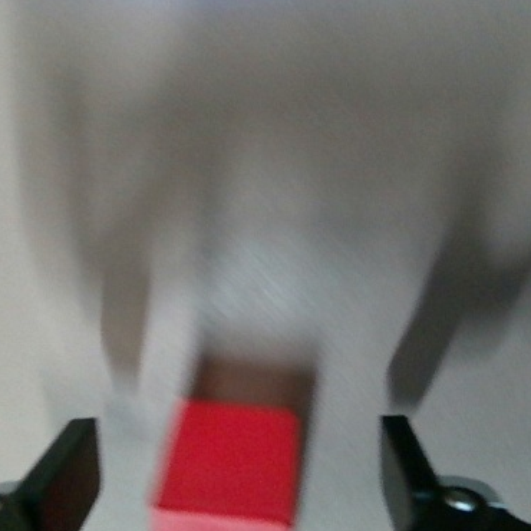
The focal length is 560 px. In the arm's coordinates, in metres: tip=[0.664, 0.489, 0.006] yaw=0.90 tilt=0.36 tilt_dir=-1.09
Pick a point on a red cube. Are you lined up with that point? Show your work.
Red cube: pixel (223, 508)
Going straight down, the gripper lands at: (239, 432)
Gap right in the picture ≈ 0.003 m
Gap up in the picture ≈ 0.009 m, after correcting for the viewing angle (in raw pixels, the point is below the landing spot)
Picture right, in the arm's axes = (cos(yaw), sin(yaw)) = (cos(0.90), sin(0.90)) = (0.622, 0.783)
Picture up, in the arm's axes = (-sin(yaw), cos(yaw)) = (-0.783, 0.622)
Move = gap right · picture right + gap up · picture up = 0.003 · (0.622, 0.783) + 0.009 · (-0.783, 0.622) = (-0.005, 0.008) m
Target = tip + move = (0.664, 0.489) + (-0.005, 0.008) = (0.659, 0.497) m
Length of the move = √((-0.005)² + 0.008²) = 0.009 m
Lined up (within 0.02 m)? 0.009 < 0.02, so yes
